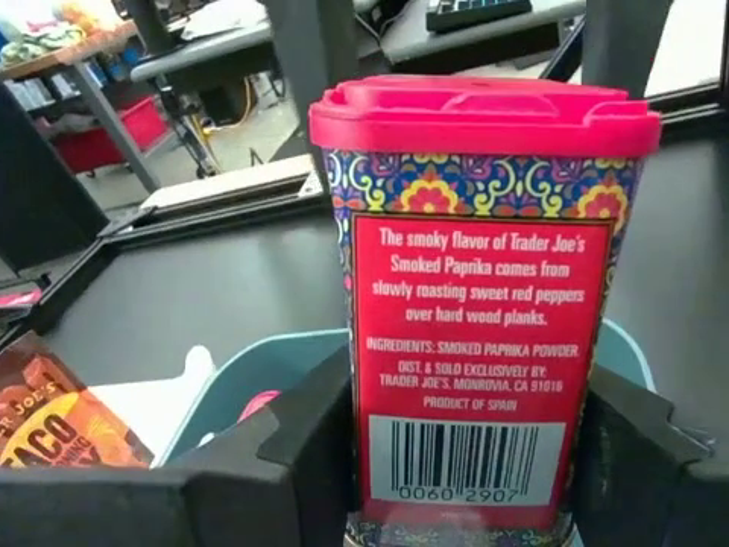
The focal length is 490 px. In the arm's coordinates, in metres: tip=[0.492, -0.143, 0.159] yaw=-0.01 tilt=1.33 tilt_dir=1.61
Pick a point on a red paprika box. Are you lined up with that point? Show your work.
Red paprika box: pixel (480, 289)
Spot straight below the gripper: below the picture
Offset right in the picture ≈ 0.009 m
Offset up in the picture ≈ -0.026 m (as if seen from straight overhead; perspective puts the point's pixel above the landing spot)
Picture right, in the arm's axes = (cos(yaw), sin(yaw)) = (cos(-0.01), sin(-0.01)) = (1.000, -0.010)
Picture up, in the arm's axes = (-sin(yaw), cos(yaw)) = (0.010, 1.000)
Move = offset right × picture right + offset up × picture up = 0.009 × (1.000, -0.010) + (-0.026) × (0.010, 1.000) = (0.009, -0.026) m
Target = tip + move = (0.492, -0.143) + (0.009, -0.026) = (0.501, -0.169) m
Distance to move = √(0.009² + (-0.026)²) = 0.028 m
Lined up (within 0.02 m)? 0.028 ≥ 0.02, so no
